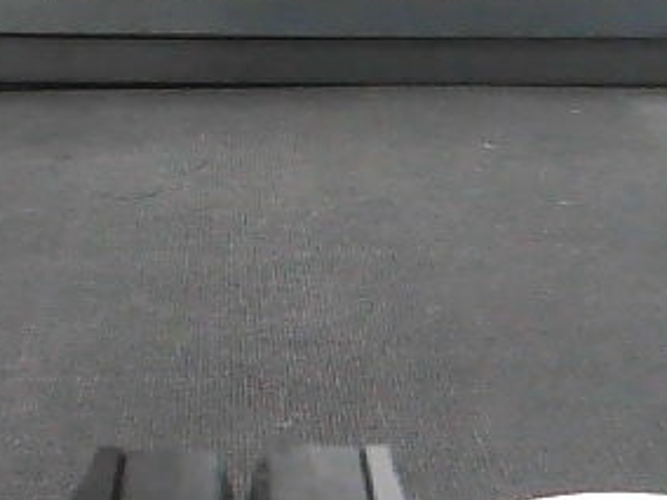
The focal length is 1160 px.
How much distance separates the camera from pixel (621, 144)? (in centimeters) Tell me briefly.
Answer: About 82.1 cm from the camera.
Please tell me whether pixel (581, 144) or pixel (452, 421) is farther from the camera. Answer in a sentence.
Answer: It's pixel (581, 144).
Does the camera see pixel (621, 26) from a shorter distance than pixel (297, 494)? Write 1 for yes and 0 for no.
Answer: 0
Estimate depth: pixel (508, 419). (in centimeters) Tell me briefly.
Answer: 46.9 cm from the camera.
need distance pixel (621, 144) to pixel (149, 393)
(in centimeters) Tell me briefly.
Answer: Somewhere around 46.0 cm.
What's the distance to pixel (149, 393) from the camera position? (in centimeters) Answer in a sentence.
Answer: Its depth is about 47.4 cm.
